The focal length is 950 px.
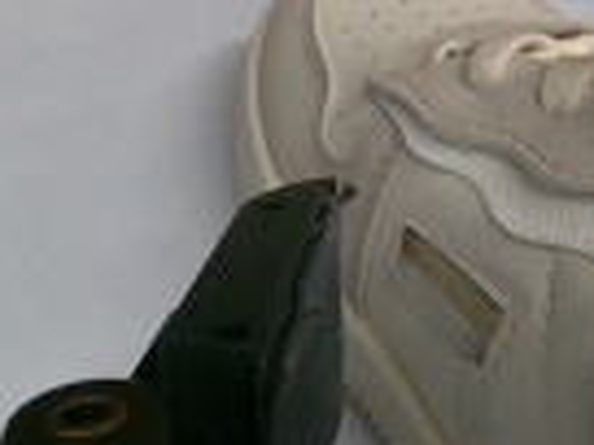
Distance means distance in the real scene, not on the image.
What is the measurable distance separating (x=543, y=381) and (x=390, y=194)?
0.035 metres

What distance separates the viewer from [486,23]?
0.161 metres

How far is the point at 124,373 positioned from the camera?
0.162 metres

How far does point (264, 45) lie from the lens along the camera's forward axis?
0.584 ft

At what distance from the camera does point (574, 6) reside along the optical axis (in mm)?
243

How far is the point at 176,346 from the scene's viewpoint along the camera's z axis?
0.074m

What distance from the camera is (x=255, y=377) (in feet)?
0.237

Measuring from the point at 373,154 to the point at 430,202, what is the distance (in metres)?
0.020

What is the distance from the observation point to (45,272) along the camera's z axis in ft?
0.563

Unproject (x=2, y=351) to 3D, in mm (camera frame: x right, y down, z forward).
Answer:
(-46, 21, 162)

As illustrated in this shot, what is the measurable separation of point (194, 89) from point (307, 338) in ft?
0.415

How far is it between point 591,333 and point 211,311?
0.041 metres

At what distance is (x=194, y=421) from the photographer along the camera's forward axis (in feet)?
0.244

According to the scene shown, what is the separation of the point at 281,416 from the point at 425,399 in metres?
0.058

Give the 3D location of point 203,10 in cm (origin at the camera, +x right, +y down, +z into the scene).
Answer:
(-2.0, -4.8, 21.8)

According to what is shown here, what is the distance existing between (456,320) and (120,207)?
3.36 inches

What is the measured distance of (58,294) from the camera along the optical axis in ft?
0.555

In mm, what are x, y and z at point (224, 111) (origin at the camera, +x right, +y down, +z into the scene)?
(-14, -23, 201)
